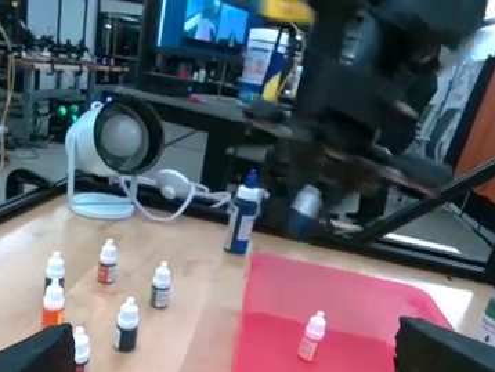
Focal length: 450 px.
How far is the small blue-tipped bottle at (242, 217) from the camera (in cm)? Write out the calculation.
True span ≈ 11.1 cm
Opposite edges: (237, 254), (249, 173)
Apparent span = √((249 - 237)² + (254 - 173)²) = 82 px
Distance = focal length · true span / apparent span = 450 · 11.1 / 82 = 60.9 cm
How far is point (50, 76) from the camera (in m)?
3.518
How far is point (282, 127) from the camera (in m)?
0.380
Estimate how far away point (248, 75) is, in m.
1.270
